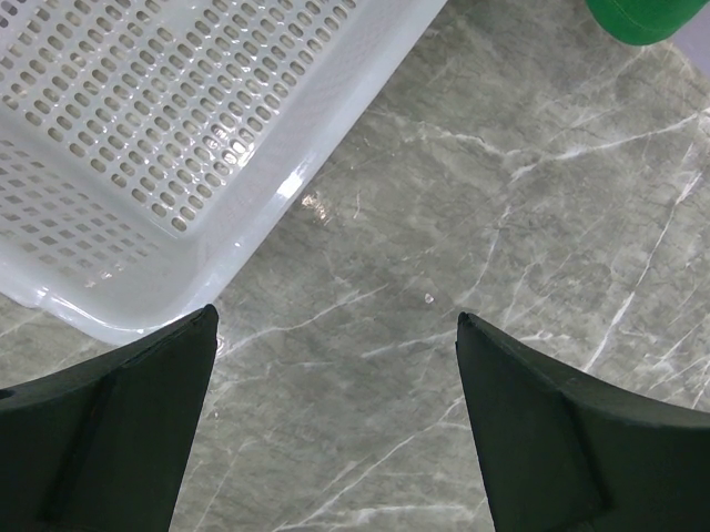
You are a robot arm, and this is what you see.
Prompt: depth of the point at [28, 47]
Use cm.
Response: Roughly 27.2 cm from the viewpoint.

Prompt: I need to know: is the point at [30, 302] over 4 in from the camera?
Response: Yes.

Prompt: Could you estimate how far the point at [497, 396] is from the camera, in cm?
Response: 10.7 cm or so.

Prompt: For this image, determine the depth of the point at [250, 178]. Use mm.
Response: 264 mm, roughly.

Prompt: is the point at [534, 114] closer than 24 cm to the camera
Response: No.

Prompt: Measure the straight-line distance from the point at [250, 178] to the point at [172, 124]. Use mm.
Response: roughly 74 mm

